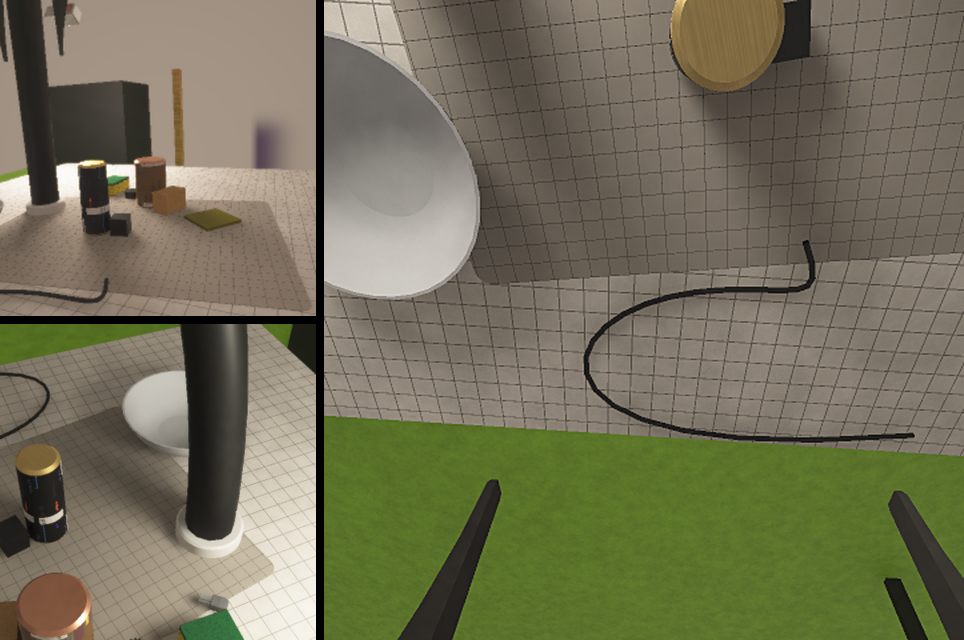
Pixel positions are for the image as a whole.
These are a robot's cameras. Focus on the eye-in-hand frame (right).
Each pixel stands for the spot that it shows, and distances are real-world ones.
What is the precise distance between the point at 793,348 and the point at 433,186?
0.369 meters

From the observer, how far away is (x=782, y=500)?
74.64 inches

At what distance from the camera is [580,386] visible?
0.486m

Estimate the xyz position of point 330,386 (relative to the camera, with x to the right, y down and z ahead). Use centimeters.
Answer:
(-35.5, 7.4, 50.1)

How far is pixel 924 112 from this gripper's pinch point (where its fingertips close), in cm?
36.5

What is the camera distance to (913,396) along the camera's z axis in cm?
47.4

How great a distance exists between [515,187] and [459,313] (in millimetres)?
146

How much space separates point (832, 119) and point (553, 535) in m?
2.177

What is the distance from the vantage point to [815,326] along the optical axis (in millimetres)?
436

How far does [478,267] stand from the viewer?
41.8cm

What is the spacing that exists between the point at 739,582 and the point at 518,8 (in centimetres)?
252.2

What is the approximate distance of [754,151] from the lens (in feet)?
1.167

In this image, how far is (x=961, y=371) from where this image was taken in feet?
1.491

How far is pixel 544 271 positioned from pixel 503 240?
1.80 inches

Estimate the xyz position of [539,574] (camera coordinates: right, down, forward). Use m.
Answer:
(-0.535, 1.292, 2.254)

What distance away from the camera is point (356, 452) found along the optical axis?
6.090ft

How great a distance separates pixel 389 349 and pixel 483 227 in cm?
18.6

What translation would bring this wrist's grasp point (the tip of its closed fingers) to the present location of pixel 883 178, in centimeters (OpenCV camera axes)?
(18.4, -15.9, 25.3)

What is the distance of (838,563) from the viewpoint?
6.905ft

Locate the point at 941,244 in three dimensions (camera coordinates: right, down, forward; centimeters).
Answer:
(26.3, -6.7, 38.7)
